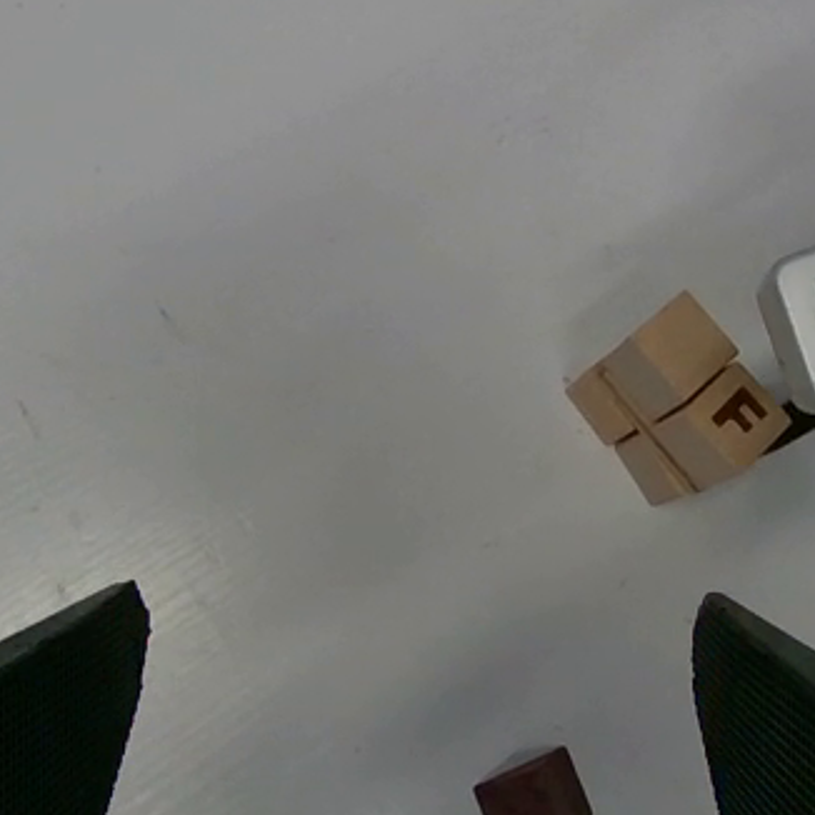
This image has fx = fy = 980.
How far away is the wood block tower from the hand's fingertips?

21.6 centimetres.

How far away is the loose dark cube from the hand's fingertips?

24.5 centimetres.

